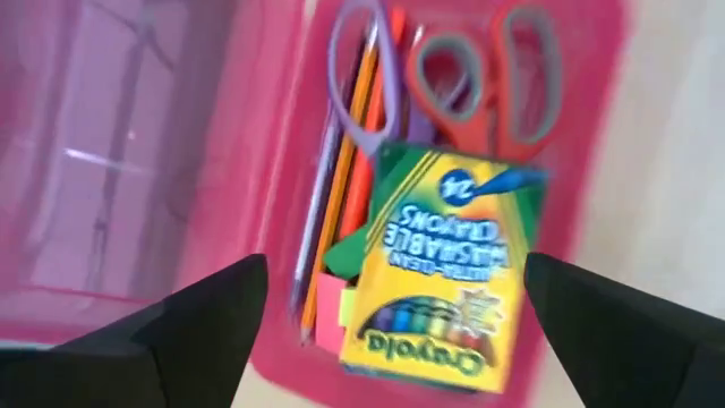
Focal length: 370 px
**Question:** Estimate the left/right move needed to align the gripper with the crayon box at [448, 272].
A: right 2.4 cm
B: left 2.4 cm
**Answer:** A

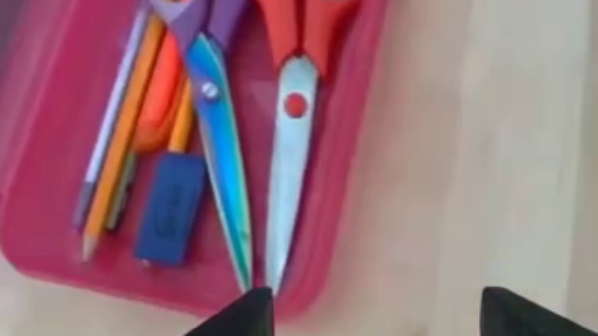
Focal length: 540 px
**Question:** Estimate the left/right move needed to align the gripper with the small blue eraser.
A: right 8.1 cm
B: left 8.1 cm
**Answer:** B

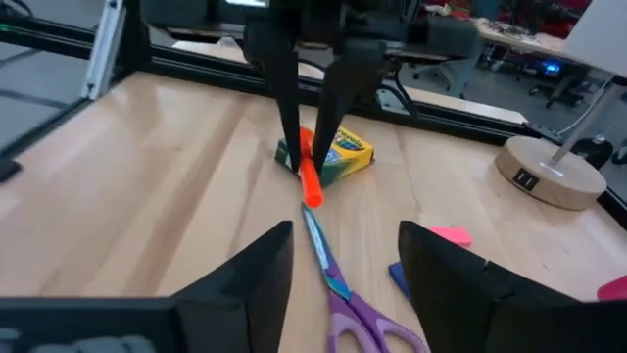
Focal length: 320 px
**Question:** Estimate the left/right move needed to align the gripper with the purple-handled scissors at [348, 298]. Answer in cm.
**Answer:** right 1.6 cm

